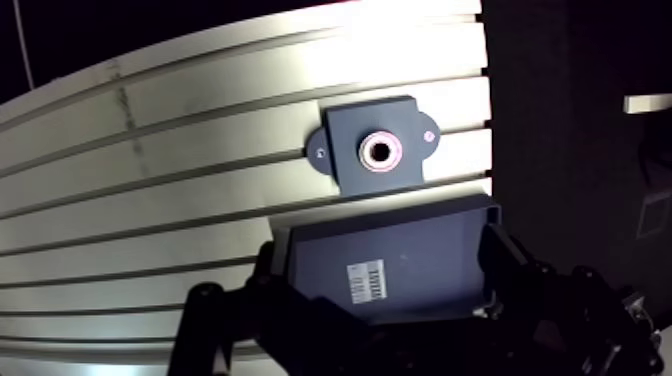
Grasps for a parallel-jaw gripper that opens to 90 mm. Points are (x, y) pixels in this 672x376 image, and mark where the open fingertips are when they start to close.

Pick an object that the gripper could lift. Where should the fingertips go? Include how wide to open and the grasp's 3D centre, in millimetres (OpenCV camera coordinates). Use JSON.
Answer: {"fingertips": [[396, 192], [413, 233]], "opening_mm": 47, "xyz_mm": [78, 20, 353]}

